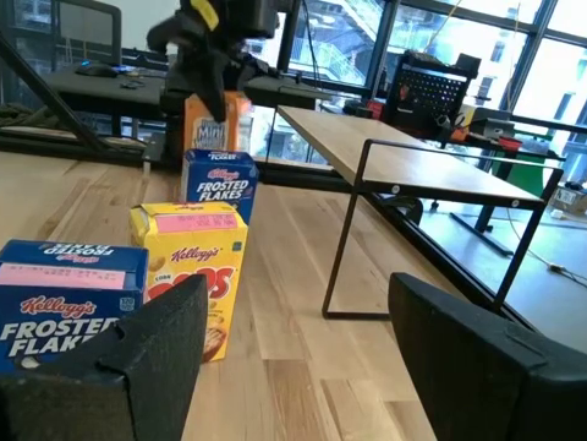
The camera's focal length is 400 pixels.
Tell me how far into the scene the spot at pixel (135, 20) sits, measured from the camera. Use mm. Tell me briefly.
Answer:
Maybe 2930 millimeters.
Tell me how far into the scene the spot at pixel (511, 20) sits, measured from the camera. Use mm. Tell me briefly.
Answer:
Maybe 3757 millimeters.
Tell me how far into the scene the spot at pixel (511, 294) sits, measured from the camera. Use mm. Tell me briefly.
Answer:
Maybe 2521 millimeters.
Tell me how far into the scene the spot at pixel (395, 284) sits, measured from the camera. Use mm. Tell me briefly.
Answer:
Maybe 103 millimeters.
